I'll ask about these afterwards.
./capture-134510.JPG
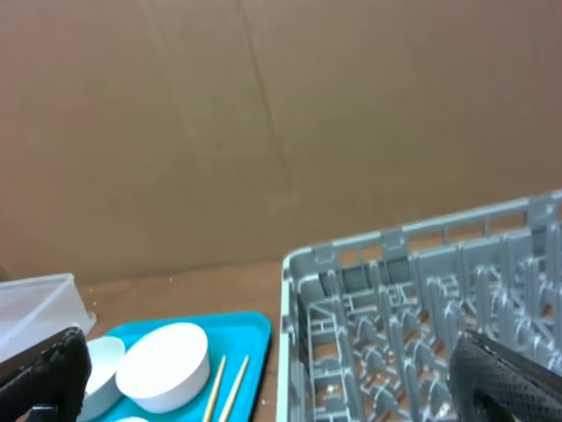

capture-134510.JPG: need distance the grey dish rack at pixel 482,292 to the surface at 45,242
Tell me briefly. Approximately 0.860 m.
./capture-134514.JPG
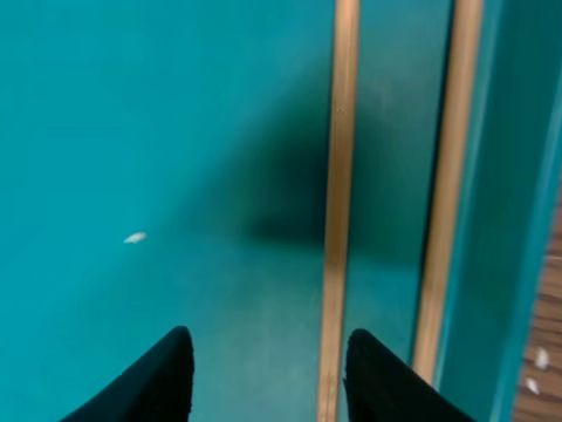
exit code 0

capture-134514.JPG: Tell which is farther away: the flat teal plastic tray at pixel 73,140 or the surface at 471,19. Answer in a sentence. The farther one is the flat teal plastic tray at pixel 73,140.
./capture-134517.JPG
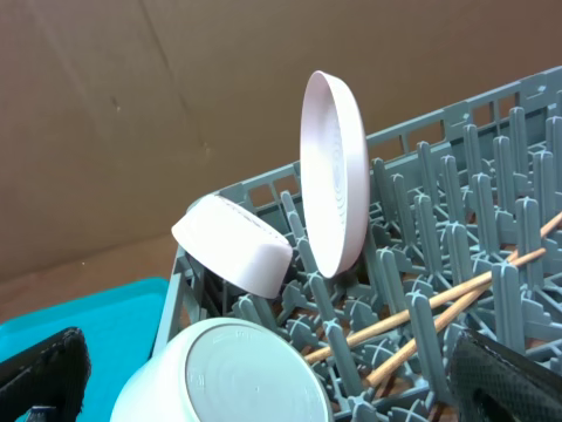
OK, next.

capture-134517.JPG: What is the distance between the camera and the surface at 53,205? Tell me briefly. Approximately 0.649 m.
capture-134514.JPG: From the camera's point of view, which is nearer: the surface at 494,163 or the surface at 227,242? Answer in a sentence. The surface at 494,163 is closest.
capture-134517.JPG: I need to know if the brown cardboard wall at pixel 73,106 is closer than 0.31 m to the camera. no
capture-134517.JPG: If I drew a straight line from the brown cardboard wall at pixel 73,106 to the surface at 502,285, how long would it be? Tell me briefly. 0.600 m
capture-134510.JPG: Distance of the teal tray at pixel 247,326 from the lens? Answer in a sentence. The teal tray at pixel 247,326 sits about 0.566 m away.
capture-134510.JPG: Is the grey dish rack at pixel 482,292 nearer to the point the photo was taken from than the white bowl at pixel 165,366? yes
